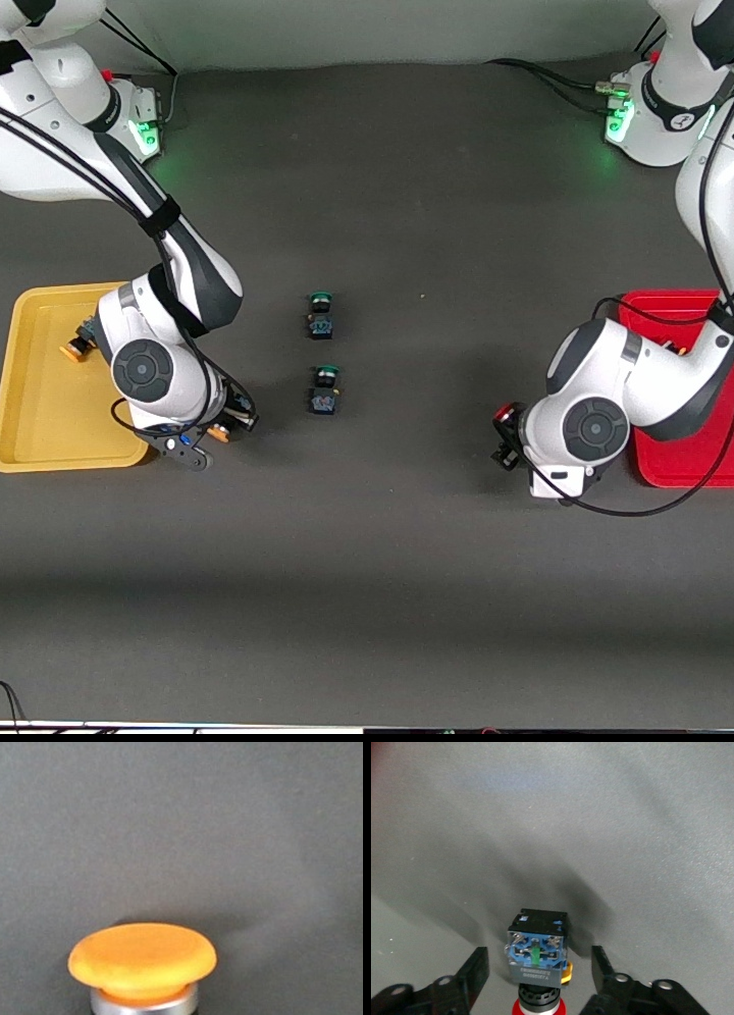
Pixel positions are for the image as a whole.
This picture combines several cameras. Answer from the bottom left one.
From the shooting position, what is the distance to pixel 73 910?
0.147 metres

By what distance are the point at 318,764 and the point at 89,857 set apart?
0.069 meters

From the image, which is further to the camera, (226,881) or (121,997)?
(226,881)

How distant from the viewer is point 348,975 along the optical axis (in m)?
0.159

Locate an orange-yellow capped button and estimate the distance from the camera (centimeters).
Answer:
(143, 960), 12.5 centimeters

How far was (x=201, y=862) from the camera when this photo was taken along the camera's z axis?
147mm

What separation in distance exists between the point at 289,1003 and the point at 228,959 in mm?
26

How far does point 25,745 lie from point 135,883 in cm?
4.8

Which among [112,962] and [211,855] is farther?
[211,855]

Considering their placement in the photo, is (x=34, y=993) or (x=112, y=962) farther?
(x=34, y=993)

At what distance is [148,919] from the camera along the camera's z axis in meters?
0.150

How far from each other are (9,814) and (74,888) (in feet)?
0.089

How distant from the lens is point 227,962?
15.5 cm

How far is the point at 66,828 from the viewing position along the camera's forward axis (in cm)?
14.2

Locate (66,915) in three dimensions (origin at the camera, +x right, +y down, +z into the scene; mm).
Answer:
(-34, 11, 148)

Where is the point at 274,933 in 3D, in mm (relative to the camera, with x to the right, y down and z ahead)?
(28, 17, 154)

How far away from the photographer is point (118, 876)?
0.146 meters

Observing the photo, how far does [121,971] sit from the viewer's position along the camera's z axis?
12.2 cm
